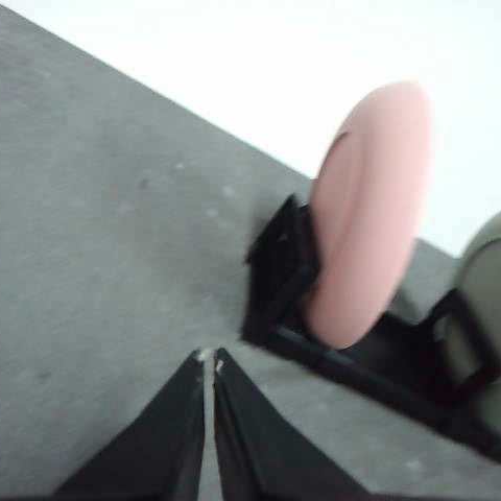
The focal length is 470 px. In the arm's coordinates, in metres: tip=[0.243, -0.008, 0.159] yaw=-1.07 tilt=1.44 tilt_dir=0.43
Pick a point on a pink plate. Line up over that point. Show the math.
Pink plate: pixel (374, 208)
Where the gripper would land: below the picture
Offset right in the picture ≈ 0.100 m
Offset up in the picture ≈ 0.165 m
Picture right, in the arm's axes = (cos(yaw), sin(yaw)) = (cos(-1.07), sin(-1.07)) = (0.480, -0.877)
Picture up, in the arm's axes = (-sin(yaw), cos(yaw)) = (0.877, 0.480)
Move = offset right × picture right + offset up × picture up = 0.100 × (0.480, -0.877) + 0.165 × (0.877, 0.480) = (0.193, -0.008) m
Target = tip + move = (0.243, -0.008) + (0.193, -0.008) = (0.436, -0.016) m
Distance to move = √(0.193² + (-0.008)²) = 0.193 m
Lined up to begin with (within 0.02 m)? 0.193 ≥ 0.02, so no
